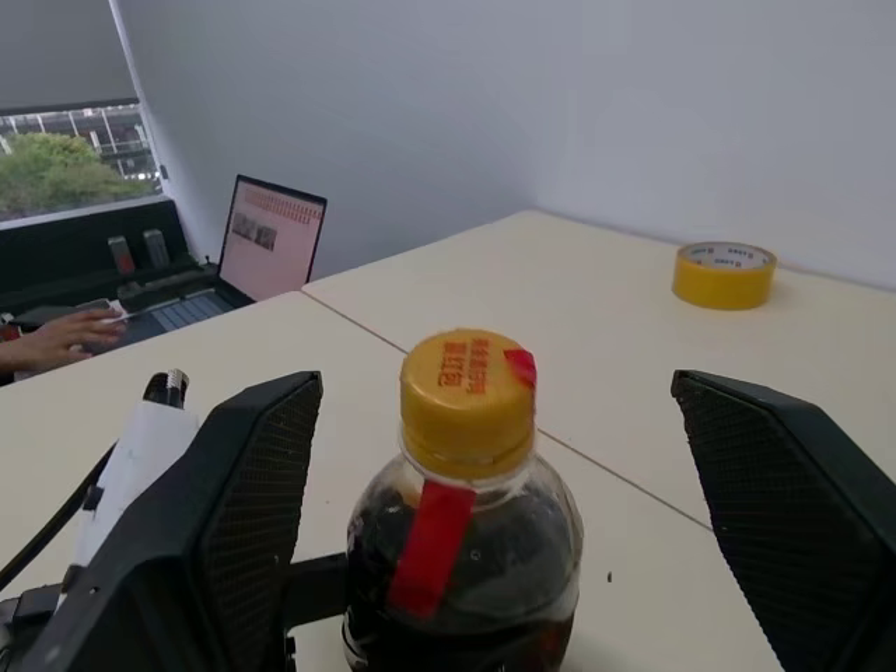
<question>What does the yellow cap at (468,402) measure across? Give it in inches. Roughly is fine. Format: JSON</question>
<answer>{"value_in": 1}</answer>
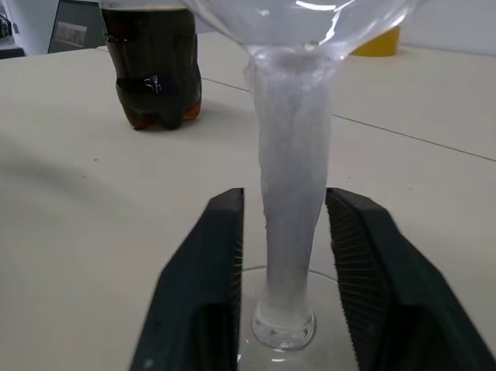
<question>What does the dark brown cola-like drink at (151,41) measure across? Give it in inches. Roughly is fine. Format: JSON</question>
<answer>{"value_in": 2}</answer>
